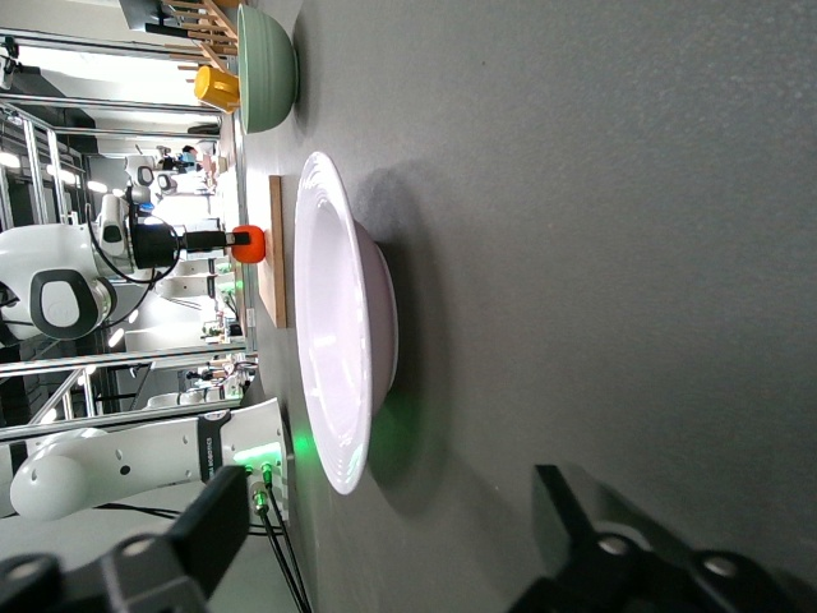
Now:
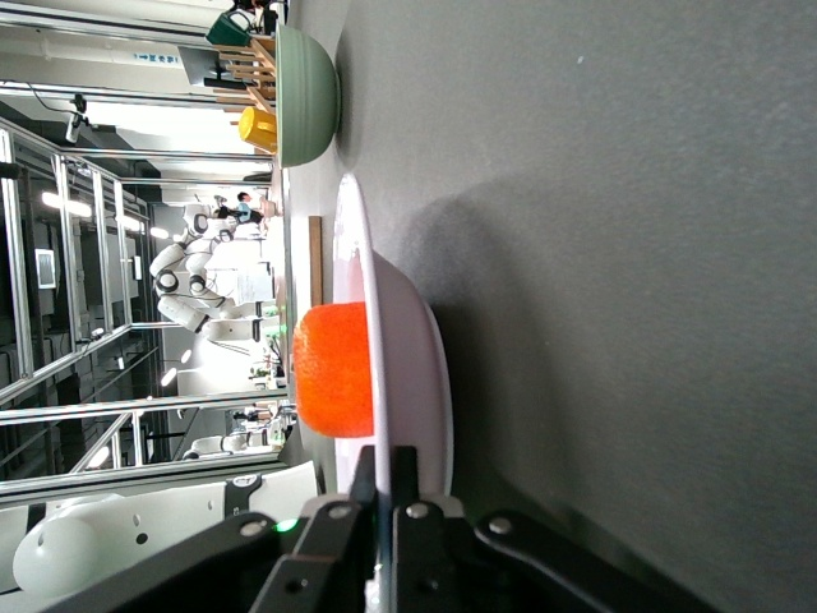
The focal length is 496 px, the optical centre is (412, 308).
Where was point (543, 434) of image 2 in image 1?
[437, 319]
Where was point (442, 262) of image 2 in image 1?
[381, 217]
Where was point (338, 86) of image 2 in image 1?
[296, 62]
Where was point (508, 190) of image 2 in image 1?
[419, 171]
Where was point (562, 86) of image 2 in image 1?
[445, 113]
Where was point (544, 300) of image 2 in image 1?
[437, 239]
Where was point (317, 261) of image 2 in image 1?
[277, 217]
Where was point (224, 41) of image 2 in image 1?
out of view
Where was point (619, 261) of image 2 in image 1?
[468, 216]
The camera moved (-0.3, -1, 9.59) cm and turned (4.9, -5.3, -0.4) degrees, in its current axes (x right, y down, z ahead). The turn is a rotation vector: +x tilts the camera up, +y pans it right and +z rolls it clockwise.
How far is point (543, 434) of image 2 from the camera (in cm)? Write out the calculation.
Match in image 1: (437, 319)
Lens distortion: small
Corrected for the turn = (437, 319) rotated by (-4.9, 5.3, 0.4) degrees = (483, 362)
Parallax in y = 362 - 434 = -72 px
Pixels from centre = 362 - 308 = 54 px
Depth = (focal length * move down - pixels from centre * move ahead) / parallax = (496 * (-1) - 54 * 9.59) / (-72) = (-496 - 517.86) / (-72) = -1013.86 / (-72) = 14.1 cm
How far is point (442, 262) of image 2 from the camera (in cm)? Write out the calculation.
Match in image 1: (381, 217)
Lens distortion: small
Corrected for the turn = (381, 217) rotated by (-4.9, 5.3, 0.4) degrees = (428, 260)
Parallax in x = 428 - 442 = -14 px
Pixels from centre = 428 - 412 = 16 px
Depth = (focal length * move right - pixels from centre * move ahead) / parallax = (496 * (-0.3) - 16 * 9.59) / (-14) = (-148.8 - 153.44) / (-14) = -302.24 / (-14) = 21.6 cm
